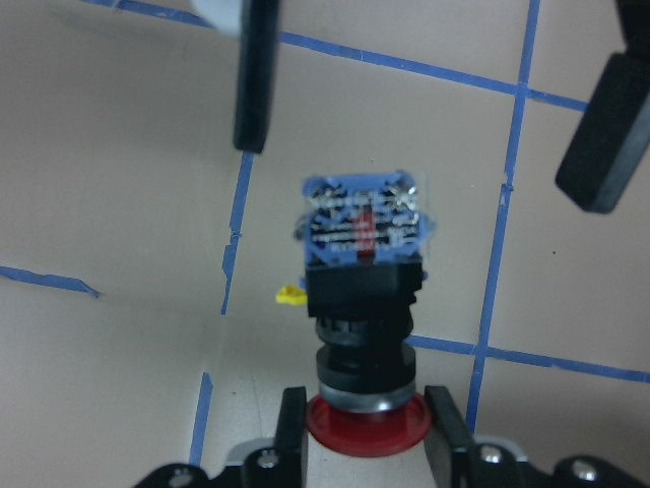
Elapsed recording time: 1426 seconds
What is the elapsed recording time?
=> 1426 seconds
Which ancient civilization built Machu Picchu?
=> The Inca
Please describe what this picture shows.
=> A black gripper holds a red push button with a black body and a blue terminal block above a pale surface marked with blue lines.
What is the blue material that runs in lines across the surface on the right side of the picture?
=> Strips of blue tape
i need the depth for the spot at pixel column 245, row 405
Tell me briefly.
=> 407 mm, roughly.
Estimate how far the spot at pixel column 198, row 472 lies from the spot at pixel column 122, row 448 in the physical scene. Tell me briefly.
=> Roughly 343 mm.
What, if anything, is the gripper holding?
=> A red push button
what is distance between the button at column 363, row 264 and the spot at pixel column 523, row 55
Tell me briefly.
=> Just about 414 mm.
How much distance separates the camera from the button at column 363, row 264? Answer in a sentence.
=> I'd estimate 120 mm.
